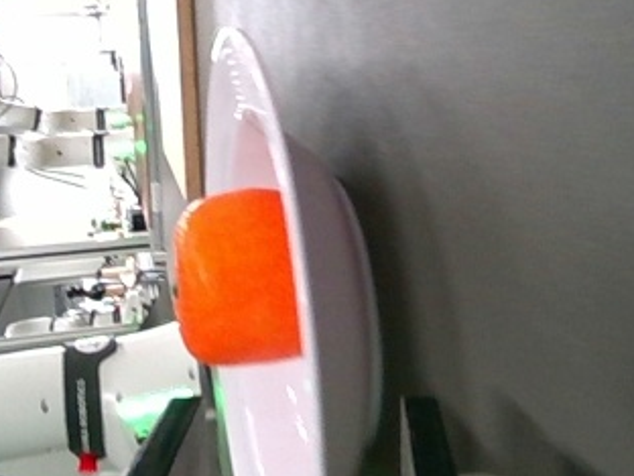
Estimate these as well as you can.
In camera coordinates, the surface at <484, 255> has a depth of 176 mm.
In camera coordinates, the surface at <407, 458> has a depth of 148 mm.
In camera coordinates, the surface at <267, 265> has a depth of 260 mm.
